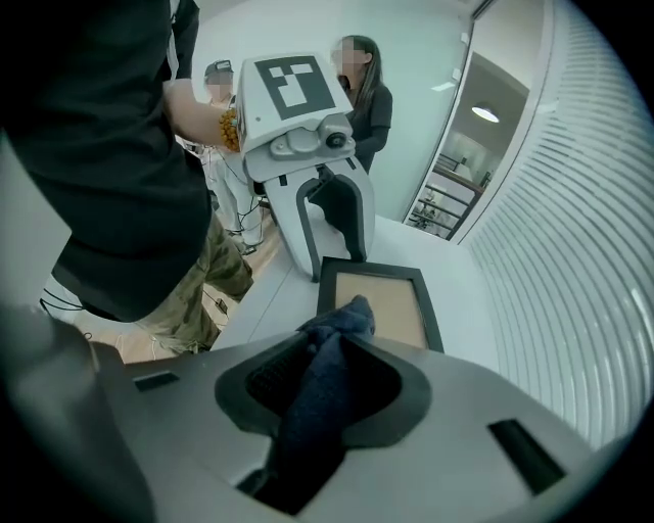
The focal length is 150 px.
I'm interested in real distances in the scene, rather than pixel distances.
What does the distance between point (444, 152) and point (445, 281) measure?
3191 mm

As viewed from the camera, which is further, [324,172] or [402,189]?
[402,189]

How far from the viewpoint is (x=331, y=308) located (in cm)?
13.1

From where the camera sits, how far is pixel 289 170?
11.4 centimetres

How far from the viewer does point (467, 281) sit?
17.9cm

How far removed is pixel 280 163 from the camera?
0.364 feet

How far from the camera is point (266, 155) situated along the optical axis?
4.18 inches

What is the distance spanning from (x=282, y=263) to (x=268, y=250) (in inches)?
57.01

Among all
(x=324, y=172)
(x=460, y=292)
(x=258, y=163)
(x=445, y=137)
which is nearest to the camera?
(x=258, y=163)

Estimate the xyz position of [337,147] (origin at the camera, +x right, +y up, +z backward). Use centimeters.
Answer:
(0.9, 9.5, -11.6)

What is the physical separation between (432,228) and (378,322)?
2.227 m

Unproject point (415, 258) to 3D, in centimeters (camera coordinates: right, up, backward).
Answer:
(12.1, -0.3, -19.5)

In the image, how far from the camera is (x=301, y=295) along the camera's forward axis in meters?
0.143

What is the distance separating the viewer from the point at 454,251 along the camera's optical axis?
0.727 feet

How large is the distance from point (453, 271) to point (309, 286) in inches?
8.21

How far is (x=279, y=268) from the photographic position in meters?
0.161

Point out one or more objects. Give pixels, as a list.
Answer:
- dark blue cloth (342, 325)
